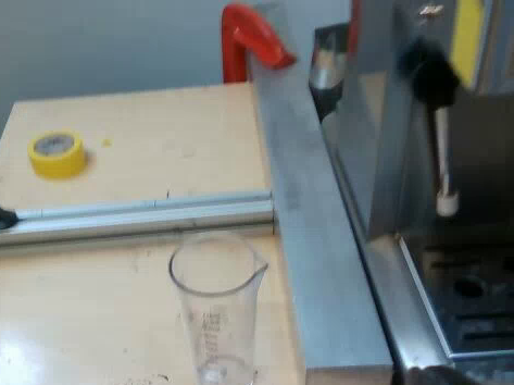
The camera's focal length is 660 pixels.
Input: need width of the yellow tape roll at <55, 152>
Report lengths in inches. Tell me briefly.
Output: 2.1 inches or so.
Input: Is the yellow tape roll at <55, 152> or is the espresso machine the farther one from the camera? Tell me briefly.
Output: The yellow tape roll is more distant.
